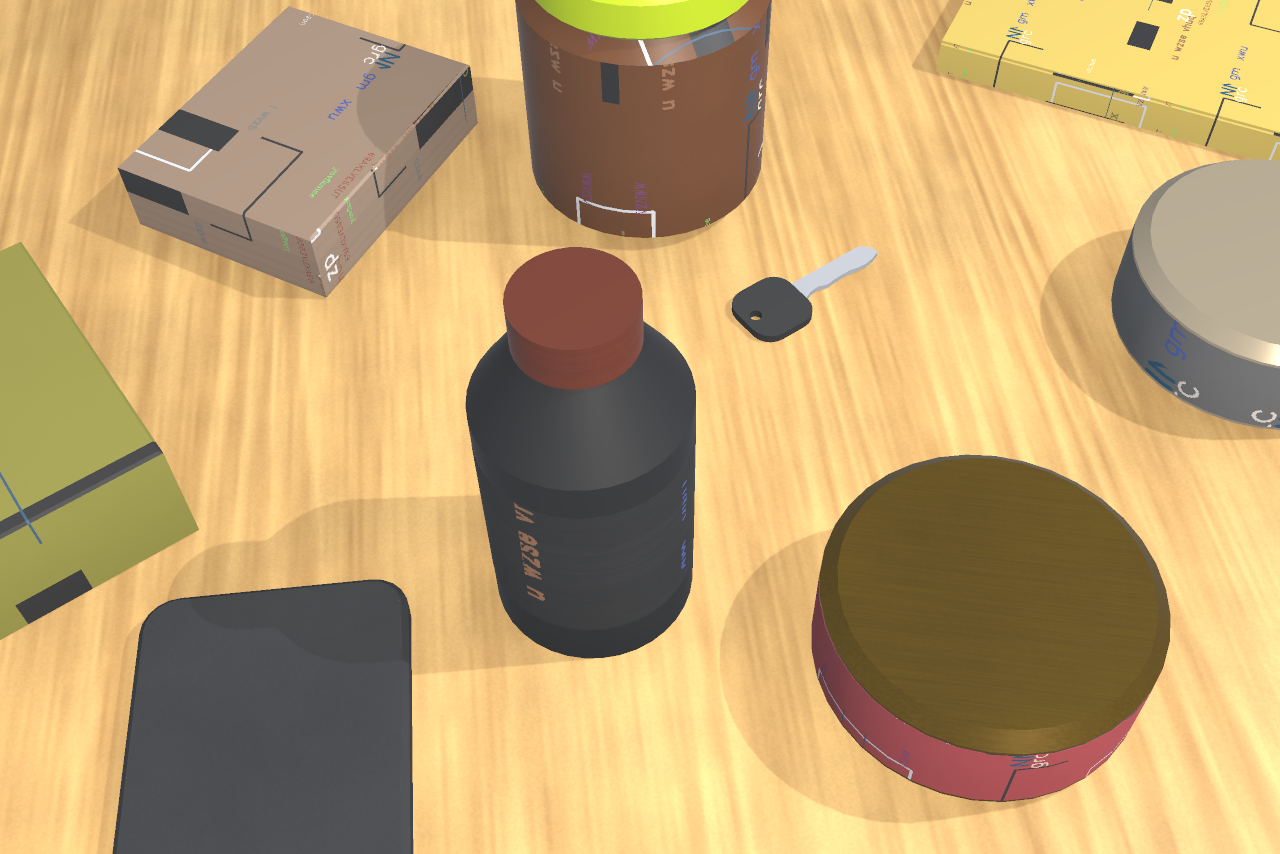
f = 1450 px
What's the straight distance from the bottle at (585, 458) over to the can at (987, 627)? Answer: ~10.7 centimeters
Order the key at (791, 300) and the surface at (1044, 674) by distance to the camera: which is closest? Answer: The surface at (1044, 674)
Estimate the camera's range to the bottle at (585, 458). Answer: ~31.8 centimeters
how far is the box at (302, 148) from the key at (791, 300) in real life Answer: ~16.5 centimeters
How far are the surface at (258, 611) and the surface at (1044, 674) from each other? Answer: ~20.1 centimeters
the box at (302, 148) further from lens than the can at (987, 627) Answer: Yes
Range to the surface at (258, 611)? Answer: ~38.2 centimeters
